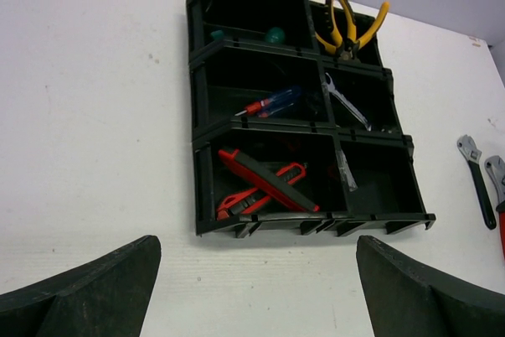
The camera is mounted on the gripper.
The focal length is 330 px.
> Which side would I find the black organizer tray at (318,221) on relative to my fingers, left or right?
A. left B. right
B
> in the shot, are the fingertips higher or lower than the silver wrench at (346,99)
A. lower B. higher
A
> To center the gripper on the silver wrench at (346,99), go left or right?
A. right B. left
A
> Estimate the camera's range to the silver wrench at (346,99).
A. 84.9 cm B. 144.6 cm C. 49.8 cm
C
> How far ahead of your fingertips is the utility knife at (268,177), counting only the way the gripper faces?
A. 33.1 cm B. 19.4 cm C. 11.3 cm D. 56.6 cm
B
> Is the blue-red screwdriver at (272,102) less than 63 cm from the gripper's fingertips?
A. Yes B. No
A
